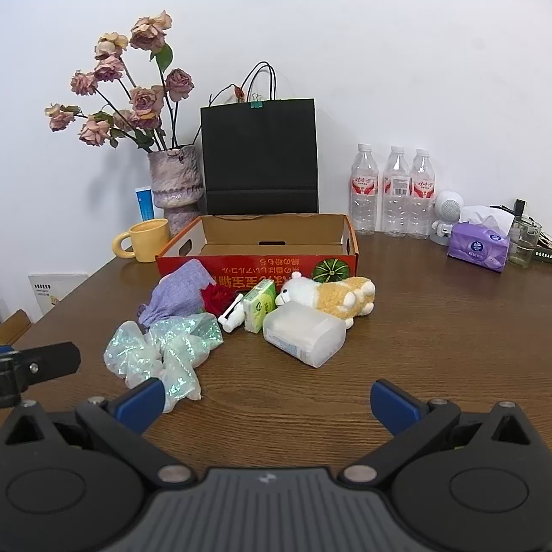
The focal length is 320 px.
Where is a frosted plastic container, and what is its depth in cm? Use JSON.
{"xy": [310, 334], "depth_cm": 35.6}
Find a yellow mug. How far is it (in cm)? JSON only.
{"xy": [149, 236], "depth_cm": 65.2}
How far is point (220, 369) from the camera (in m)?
0.37
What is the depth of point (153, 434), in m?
0.29
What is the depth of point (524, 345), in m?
0.35
